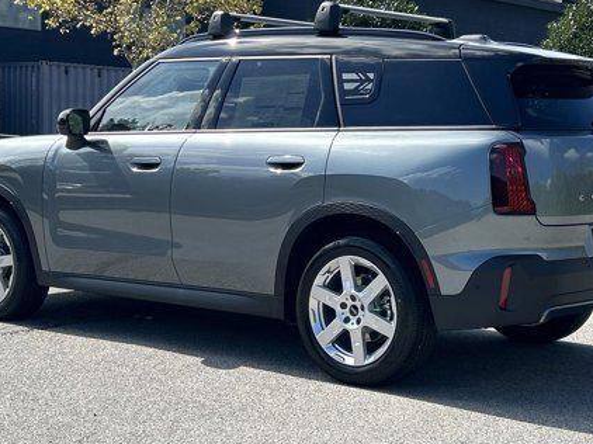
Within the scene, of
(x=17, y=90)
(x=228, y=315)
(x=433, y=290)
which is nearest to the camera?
(x=433, y=290)

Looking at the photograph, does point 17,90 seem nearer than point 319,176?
No

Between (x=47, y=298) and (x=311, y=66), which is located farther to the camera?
(x=47, y=298)

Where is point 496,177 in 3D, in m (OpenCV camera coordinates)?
(0.98, -0.22, 5.43)

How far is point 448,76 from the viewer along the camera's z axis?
583 centimetres

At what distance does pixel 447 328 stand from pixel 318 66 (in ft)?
5.65

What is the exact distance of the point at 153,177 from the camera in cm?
662

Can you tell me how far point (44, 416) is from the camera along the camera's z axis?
204 inches

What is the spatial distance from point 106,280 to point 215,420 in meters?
2.04

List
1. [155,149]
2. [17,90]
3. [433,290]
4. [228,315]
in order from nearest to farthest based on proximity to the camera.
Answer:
[433,290] → [155,149] → [228,315] → [17,90]

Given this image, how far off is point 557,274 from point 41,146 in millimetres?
3533

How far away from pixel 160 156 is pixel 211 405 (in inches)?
70.0

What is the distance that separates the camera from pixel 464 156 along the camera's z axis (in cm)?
550

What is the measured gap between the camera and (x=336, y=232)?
603cm

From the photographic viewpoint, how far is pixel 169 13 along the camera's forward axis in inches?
791

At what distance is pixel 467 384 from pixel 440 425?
0.87 metres

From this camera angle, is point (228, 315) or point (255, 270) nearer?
point (255, 270)

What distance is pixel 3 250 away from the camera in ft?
24.6

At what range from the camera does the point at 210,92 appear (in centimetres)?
666

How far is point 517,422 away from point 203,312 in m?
3.23

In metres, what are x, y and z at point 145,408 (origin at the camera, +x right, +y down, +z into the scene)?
(-0.73, 0.90, 5.37)

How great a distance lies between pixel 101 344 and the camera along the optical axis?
682 centimetres

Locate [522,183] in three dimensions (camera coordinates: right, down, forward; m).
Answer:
(1.11, -0.19, 5.43)
